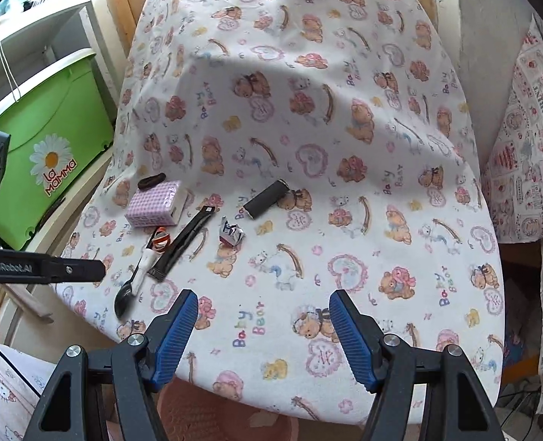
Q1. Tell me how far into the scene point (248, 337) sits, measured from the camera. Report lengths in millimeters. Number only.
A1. 159

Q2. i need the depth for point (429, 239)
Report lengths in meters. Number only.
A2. 0.186

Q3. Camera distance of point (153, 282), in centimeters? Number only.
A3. 20.8

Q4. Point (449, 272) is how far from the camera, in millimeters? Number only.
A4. 160

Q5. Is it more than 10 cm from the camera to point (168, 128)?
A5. Yes.

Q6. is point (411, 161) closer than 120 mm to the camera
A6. No.

